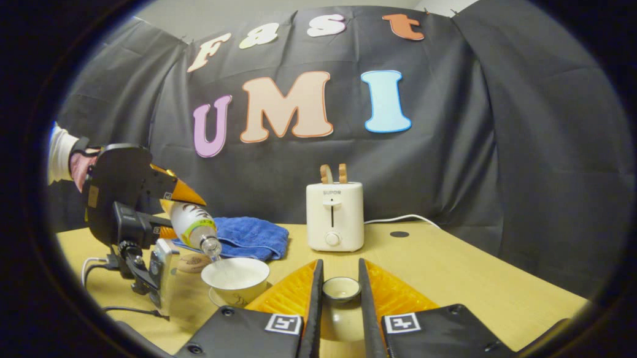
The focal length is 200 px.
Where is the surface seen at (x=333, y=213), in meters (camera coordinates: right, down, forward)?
(0.034, 0.090, 0.447)

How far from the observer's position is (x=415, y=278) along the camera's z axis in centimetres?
26.9

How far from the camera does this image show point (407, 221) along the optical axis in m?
0.725

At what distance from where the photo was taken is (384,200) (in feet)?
2.416

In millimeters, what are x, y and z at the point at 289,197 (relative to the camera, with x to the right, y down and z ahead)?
(-126, 87, 831)

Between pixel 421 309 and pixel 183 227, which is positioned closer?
pixel 421 309

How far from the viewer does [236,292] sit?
178 mm

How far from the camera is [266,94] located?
32.07 inches

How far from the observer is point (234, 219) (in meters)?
0.542

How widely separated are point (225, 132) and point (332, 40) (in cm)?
74.4

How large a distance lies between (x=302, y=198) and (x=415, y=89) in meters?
0.737

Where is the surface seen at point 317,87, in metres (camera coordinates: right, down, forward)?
(-0.015, -0.457, 0.778)

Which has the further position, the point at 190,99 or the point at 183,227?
the point at 190,99

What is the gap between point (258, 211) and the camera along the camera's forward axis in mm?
861

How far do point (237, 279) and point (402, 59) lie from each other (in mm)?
1058

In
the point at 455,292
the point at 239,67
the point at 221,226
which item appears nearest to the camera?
the point at 455,292

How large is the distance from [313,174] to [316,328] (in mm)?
752

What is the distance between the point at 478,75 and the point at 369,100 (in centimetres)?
62.3

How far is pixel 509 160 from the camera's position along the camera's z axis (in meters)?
0.550

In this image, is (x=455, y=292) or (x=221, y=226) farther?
(x=221, y=226)

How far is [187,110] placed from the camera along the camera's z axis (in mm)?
911

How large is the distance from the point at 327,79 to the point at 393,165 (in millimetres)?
515

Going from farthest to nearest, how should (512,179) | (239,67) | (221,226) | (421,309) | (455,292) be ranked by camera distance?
1. (239,67)
2. (512,179)
3. (221,226)
4. (455,292)
5. (421,309)
